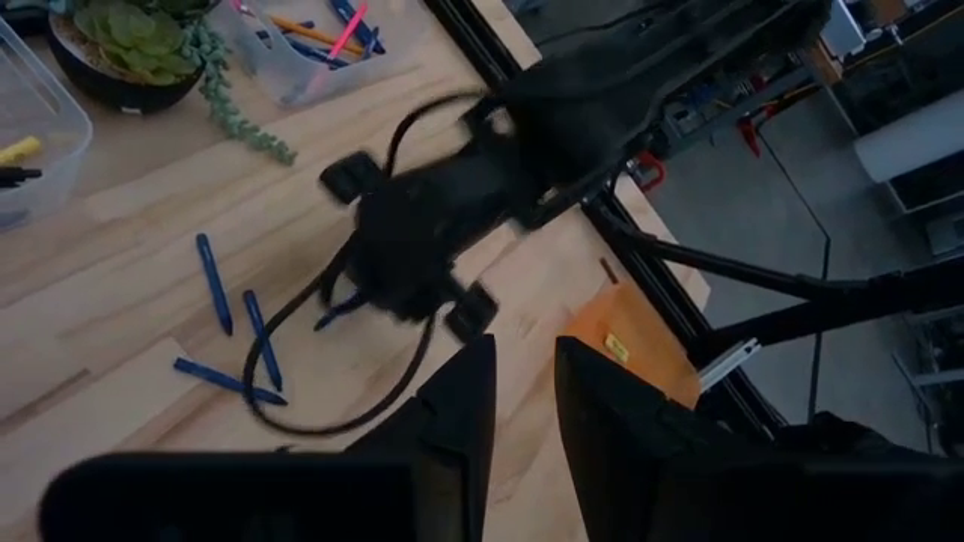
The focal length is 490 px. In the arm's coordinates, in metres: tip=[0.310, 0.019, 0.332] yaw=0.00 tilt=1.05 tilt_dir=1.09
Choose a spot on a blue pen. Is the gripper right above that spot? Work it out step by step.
Blue pen: pixel (205, 253)
Where the gripper would land: (199, 493)
Gap right in the image ≈ -0.044 m
Gap up in the image ≈ 0.177 m
Image right, in the arm's axes = (cos(yaw), sin(yaw)) = (cos(0.00), sin(0.00)) = (1.000, 0.000)
Image up, in the arm's axes = (-sin(yaw), cos(yaw)) = (0.000, 1.000)
Move = gap right × image right + gap up × image up = -0.044 × (1.000, 0.000) + 0.177 × (0.000, 1.000) = (-0.044, 0.177) m
Goal = tip + move = (0.310, 0.019) + (-0.044, 0.177) = (0.266, 0.196) m
Distance to move = √((-0.044)² + 0.177²) = 0.182 m
Lined up (within 0.02 m)? 0.182 ≥ 0.02, so no
